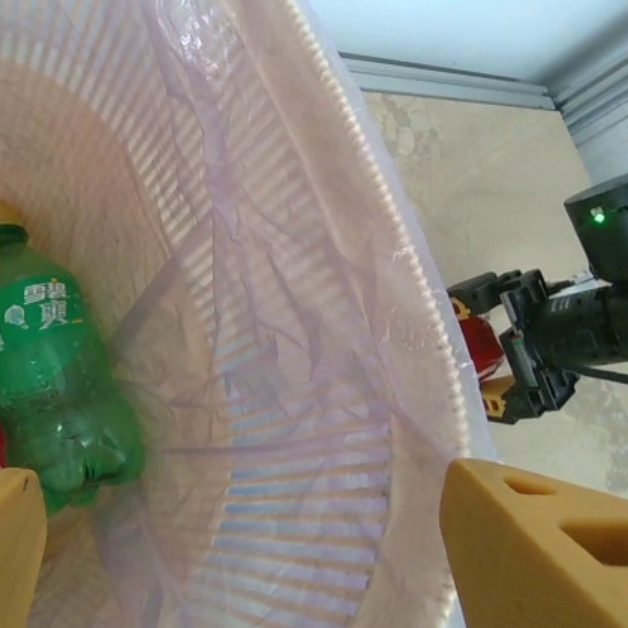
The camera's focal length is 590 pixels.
Query: Which direction, left or right, do you sweep the green bottle located at (44, 369) to get it farther from the gripper, as the camera sees it?
[A] left
[B] right
Result: A
Query: From the camera's view, which way, right or left, would the gripper need to slide to meet the green bottle located at (44, 369)?
[A] left
[B] right
Result: A
